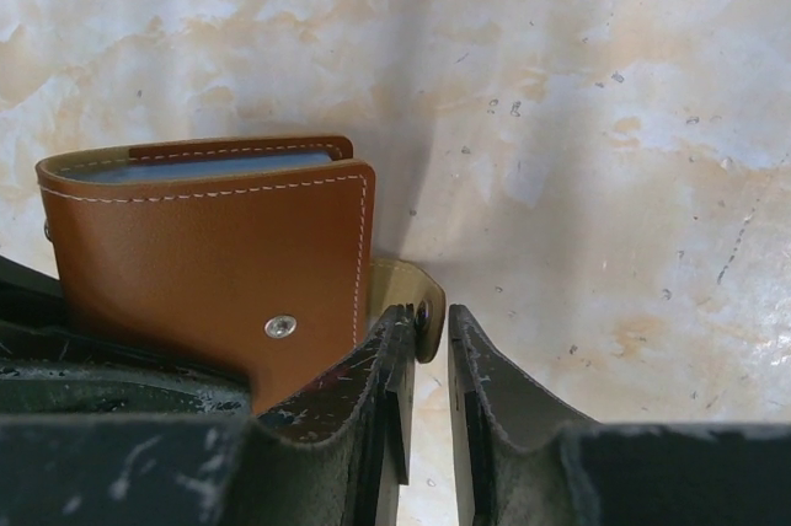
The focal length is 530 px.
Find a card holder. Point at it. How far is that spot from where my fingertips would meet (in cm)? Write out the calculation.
Where the fingertips would meet: at (427, 315), depth ~ 14.9 cm
Card holder: at (212, 231), depth ~ 12.4 cm
Forward = object depth - fingertip depth = 12.4 - 14.9 = -2.5 cm
Right of the fingertips ~ -5.0 cm
Down from the fingertips ~ -2.3 cm
Straight-line distance = sqrt(forward**2 + right**2 + down**2) = sqrt((-2.5)**2 + (-5.0)**2 + (-2.3)**2) = 6.0 cm
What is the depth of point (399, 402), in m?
0.100
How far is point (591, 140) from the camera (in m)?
0.147
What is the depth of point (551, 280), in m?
0.158
